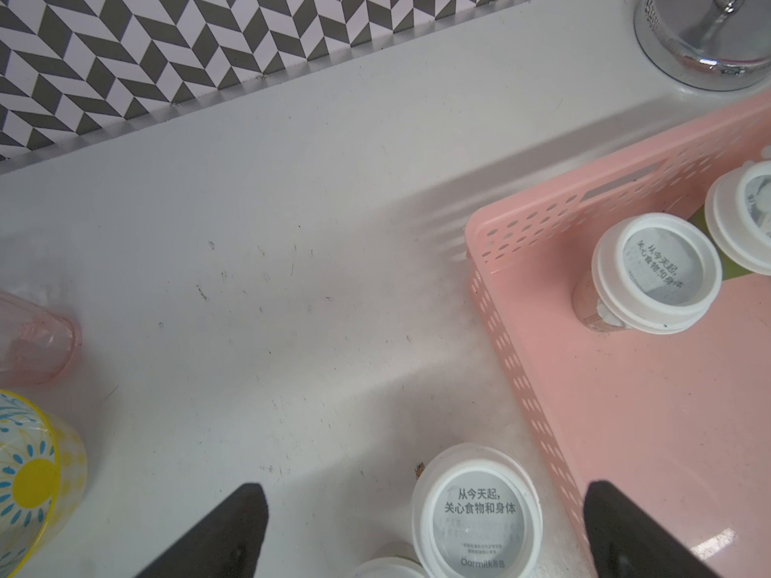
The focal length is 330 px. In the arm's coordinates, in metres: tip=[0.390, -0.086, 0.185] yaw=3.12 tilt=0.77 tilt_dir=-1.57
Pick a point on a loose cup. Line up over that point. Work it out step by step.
Loose cup: at (477, 518)
Going straight down, the gripper lands at: (407, 435)
Error right in the image ≈ 0.038 m
Error up in the image ≈ -0.033 m
Image right, in the arm's axes = (cos(yaw), sin(yaw)) = (cos(3.12), sin(3.12)) = (-1.000, 0.022)
Image up, in the arm's axes = (-sin(yaw), cos(yaw)) = (-0.022, -1.000)
Move = error right × image right + error up × image up = 0.038 × (-1.000, 0.022) + (-0.033) × (-0.022, -1.000) = (-0.037, 0.034) m
New position = tip + move = (0.390, -0.086) + (-0.037, 0.034) = (0.353, -0.052) m
Distance to move = √((-0.037)² + 0.034²) = 0.050 m
Lined up before the move (within 0.02 m)? 0.050 ≥ 0.02, so no
